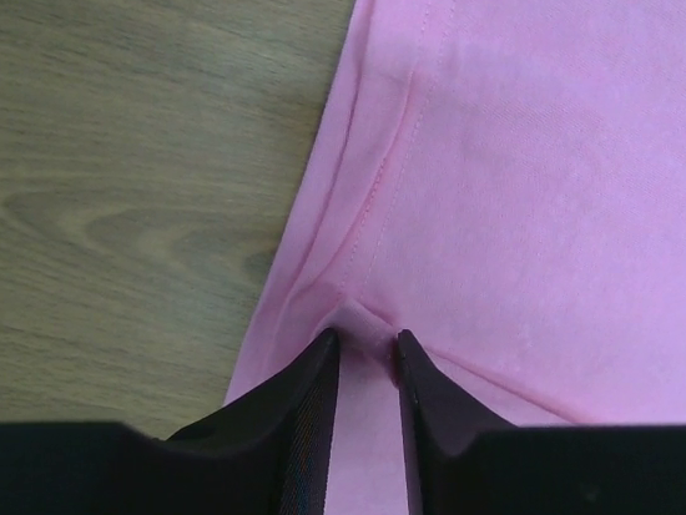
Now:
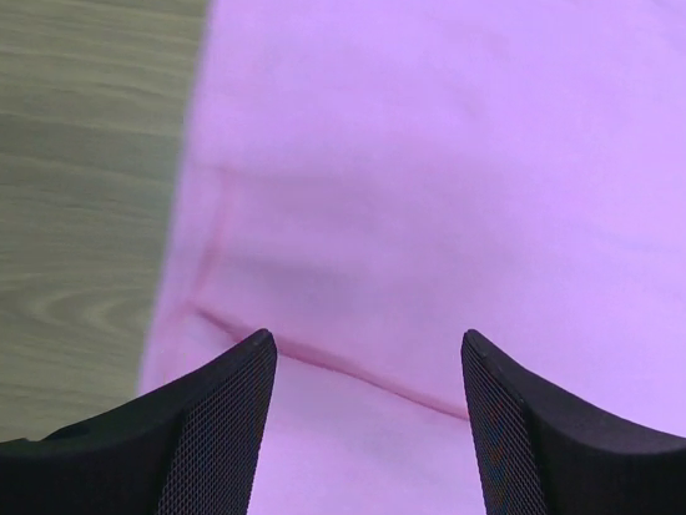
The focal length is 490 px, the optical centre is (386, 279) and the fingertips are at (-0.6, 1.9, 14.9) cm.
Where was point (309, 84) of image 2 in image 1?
out of view
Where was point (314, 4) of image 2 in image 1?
out of view
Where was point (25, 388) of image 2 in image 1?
[48, 339]
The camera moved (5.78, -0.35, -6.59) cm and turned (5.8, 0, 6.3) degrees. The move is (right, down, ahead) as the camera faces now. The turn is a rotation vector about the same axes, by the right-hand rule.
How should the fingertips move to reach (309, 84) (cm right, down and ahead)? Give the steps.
In image 1: out of view, so can't triangulate
Depth ≈ 20.5 cm
Right of the camera = (x - centre x) · depth / focal length = (309 - 386) · 20.5 / 490 = -3.2 cm
Down from the camera = (y - centre y) · depth / focal length = (84 - 279) · 20.5 / 490 = -8.2 cm
Offset = (right, down, depth) - fingertips = (-3.2, -8.2, 20.5) - (-0.6, 1.9, 14.9) = (-2.6, -10.1, 5.6) cm
Would the fingertips close on that exact spot? no
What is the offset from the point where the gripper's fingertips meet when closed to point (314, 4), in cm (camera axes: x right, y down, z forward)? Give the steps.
In image 1: out of view, so can't triangulate
Depth ≈ 20.1 cm
Right of the camera = (x - centre x) · depth / focal length = (314 - 386) · 20.1 / 490 = -3.0 cm
Down from the camera = (y - centre y) · depth / focal length = (4 - 279) · 20.1 / 490 = -11.3 cm
Offset = (right, down, depth) - fingertips = (-3.0, -11.3, 20.1) - (-0.6, 1.9, 14.9) = (-2.4, -13.2, 5.2) cm
Would the fingertips close on that exact spot? no
